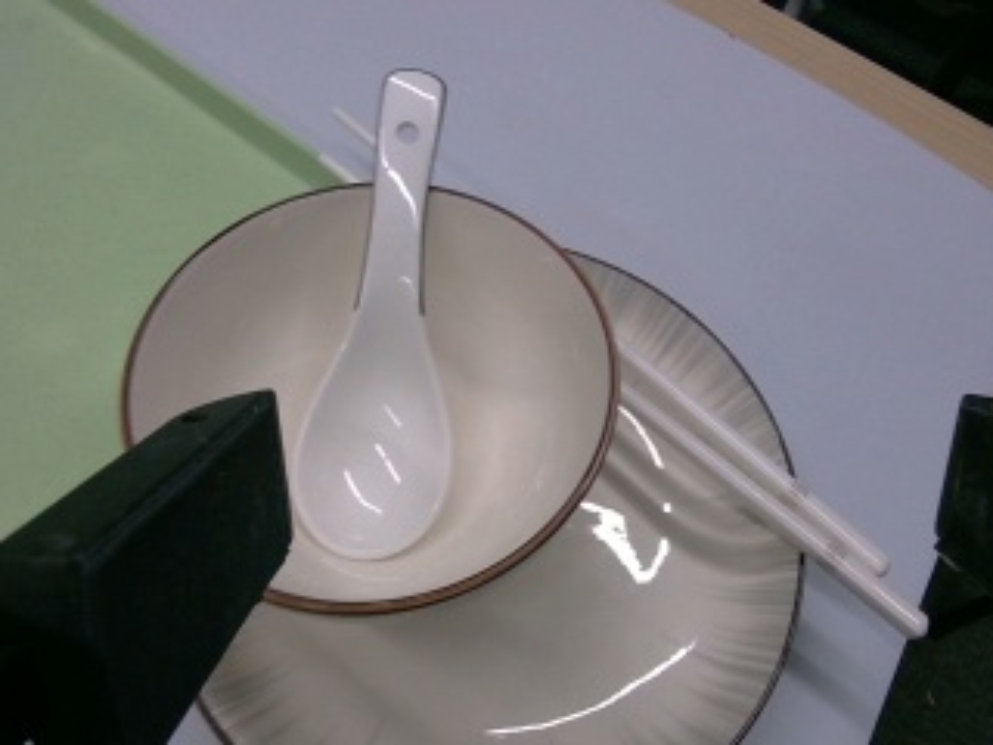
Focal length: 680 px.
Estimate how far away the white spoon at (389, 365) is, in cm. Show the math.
True size ≈ 13.4 cm
Edge pixels: (358, 558), (437, 81)
Apparent size = sqrt((437 - 358)^2 + (558 - 81)^2) = 483 px
Depth = focal length * true size / apparent size = 680 * 13.4 / 483 = 18.9 cm
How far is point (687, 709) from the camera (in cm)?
18.1
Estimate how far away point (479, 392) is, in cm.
21.7
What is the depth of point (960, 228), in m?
0.330
